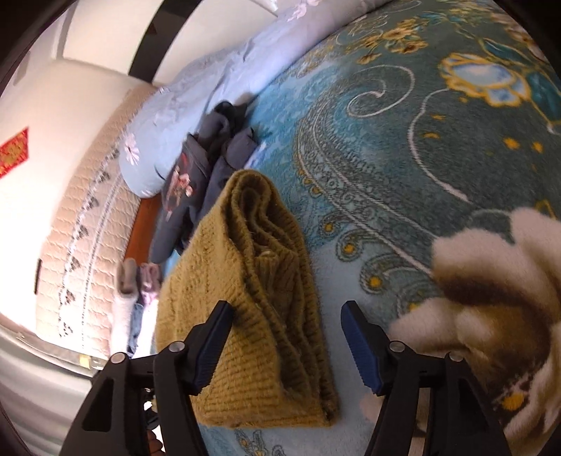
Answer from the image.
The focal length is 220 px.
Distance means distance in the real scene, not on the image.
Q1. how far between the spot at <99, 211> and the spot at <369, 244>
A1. Approximately 116.0 cm.

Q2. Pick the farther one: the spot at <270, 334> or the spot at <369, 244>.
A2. The spot at <369, 244> is farther.

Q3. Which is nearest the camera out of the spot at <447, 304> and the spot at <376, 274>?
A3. Should be the spot at <447, 304>.

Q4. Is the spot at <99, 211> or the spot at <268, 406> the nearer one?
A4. The spot at <268, 406>, by the look of it.

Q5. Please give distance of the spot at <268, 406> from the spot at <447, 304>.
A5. 10.2 cm

